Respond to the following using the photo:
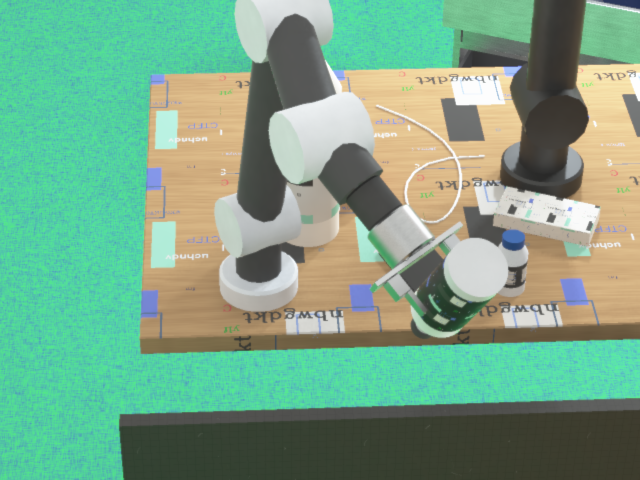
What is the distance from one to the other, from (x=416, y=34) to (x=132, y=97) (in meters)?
0.790

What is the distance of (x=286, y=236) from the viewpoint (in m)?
2.225

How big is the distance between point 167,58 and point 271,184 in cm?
232.3

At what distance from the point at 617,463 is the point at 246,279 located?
0.552 metres

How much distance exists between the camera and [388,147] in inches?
101.50

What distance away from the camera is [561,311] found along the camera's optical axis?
2275 millimetres

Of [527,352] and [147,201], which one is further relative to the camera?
[527,352]

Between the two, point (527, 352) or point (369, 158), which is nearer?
point (369, 158)

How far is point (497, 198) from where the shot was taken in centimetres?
247.7

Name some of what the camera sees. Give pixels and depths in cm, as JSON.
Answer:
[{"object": "box", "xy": [547, 216], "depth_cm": 240.3}]

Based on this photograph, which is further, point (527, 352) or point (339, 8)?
point (339, 8)

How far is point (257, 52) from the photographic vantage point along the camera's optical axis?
1966mm

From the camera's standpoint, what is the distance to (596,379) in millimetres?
3444

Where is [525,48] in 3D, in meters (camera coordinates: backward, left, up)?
(-3.839, -0.462, 0.430)

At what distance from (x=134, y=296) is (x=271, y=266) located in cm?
142.9

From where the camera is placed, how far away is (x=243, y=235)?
2.185 m

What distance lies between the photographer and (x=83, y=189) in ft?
12.948

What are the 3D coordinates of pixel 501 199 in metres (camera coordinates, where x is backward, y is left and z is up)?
(-2.434, -0.259, 0.058)
